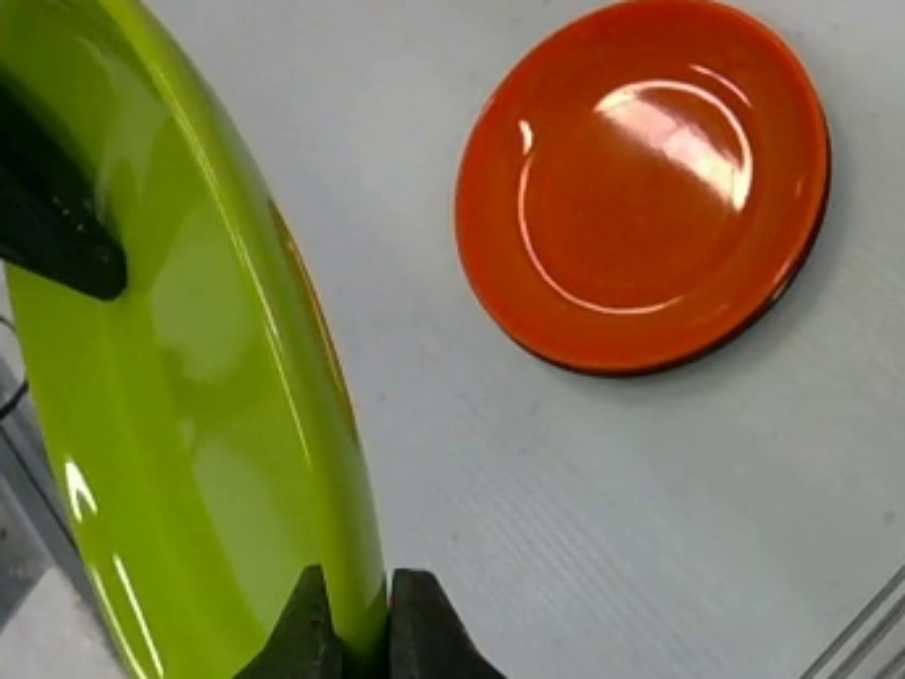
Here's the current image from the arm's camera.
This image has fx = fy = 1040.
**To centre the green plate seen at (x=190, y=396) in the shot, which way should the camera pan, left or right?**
left

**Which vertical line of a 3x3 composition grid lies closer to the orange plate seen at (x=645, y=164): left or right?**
right

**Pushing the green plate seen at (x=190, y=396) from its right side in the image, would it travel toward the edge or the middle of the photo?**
the edge

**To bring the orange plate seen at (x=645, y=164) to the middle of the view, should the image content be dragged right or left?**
left

